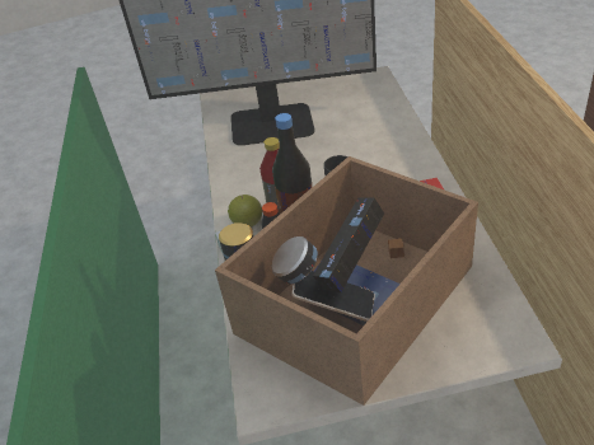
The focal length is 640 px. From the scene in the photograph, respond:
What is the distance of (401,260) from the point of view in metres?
1.318

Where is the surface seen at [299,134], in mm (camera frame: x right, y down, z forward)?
(10, -235, 1724)

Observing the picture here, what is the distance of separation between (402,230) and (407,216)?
4.6 cm

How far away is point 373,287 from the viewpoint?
3.918 feet

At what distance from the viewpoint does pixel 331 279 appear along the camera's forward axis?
43.31 inches

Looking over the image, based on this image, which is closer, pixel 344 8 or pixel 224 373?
pixel 344 8

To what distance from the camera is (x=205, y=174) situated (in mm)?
2779

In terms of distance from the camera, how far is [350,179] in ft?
4.429

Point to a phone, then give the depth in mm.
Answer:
[340, 301], 1138 mm

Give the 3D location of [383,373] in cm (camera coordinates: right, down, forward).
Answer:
(15.0, 26.1, 108.2)

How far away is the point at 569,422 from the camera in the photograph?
1.449 m

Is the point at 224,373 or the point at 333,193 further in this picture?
the point at 224,373

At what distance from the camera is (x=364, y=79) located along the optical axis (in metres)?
1.944

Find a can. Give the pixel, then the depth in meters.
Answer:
(294, 260), 1.121 meters

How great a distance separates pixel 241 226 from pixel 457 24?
0.918 metres

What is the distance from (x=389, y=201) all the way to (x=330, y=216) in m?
0.129

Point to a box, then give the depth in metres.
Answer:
(349,244), 1.131 metres

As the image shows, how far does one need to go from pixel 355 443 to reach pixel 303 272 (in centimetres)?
79.7

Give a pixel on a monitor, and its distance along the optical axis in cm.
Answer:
[247,18], 159.7 cm

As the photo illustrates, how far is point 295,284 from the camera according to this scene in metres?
1.138
